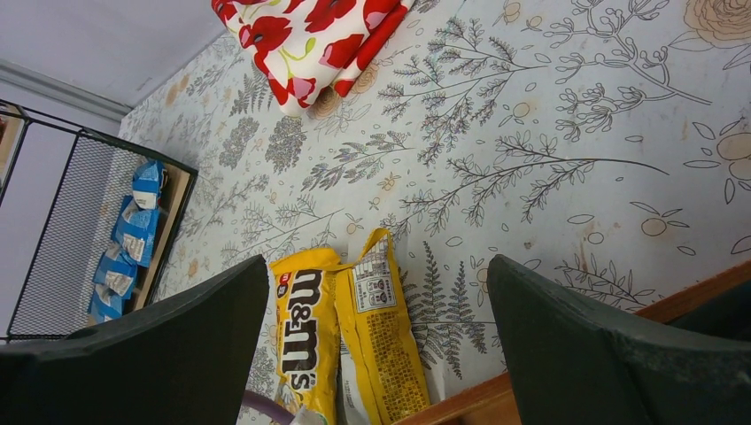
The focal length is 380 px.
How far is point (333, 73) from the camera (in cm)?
29.7
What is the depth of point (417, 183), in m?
0.245
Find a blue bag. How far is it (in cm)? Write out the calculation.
Location: (116, 272)
Edges: (110, 287), (127, 255)
Span in the image = √((127 − 110)² + (287 − 255)²) = 36 px
True span ≈ 4.1 cm
Distance = focal length × true span ÷ span in the image = 380 × 4.1 ÷ 36 = 43.3 cm
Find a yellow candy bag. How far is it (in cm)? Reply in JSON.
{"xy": [305, 313], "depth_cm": 25.1}
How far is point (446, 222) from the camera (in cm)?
22.5
